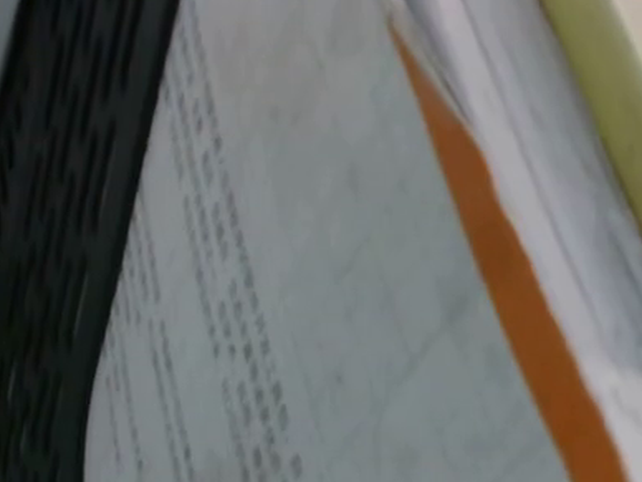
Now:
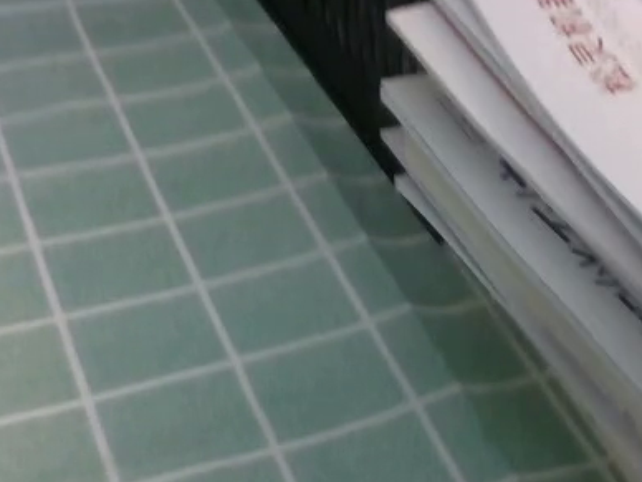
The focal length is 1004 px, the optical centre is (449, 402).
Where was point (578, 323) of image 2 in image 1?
out of view
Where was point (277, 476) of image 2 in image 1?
out of view
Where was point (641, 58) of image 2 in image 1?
out of view
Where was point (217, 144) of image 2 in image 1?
out of view
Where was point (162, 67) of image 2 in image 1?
out of view
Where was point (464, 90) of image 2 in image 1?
out of view
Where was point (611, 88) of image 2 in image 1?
out of view
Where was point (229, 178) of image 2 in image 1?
out of view
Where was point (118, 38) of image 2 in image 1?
out of view
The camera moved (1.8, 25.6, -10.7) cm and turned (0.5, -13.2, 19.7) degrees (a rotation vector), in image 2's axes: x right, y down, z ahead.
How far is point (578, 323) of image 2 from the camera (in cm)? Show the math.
In image 1: out of view, so can't triangulate
Depth by eye ≈ 25.9 cm
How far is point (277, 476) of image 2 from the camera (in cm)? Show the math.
In image 1: out of view, so can't triangulate
Depth by eye ≈ 31.2 cm
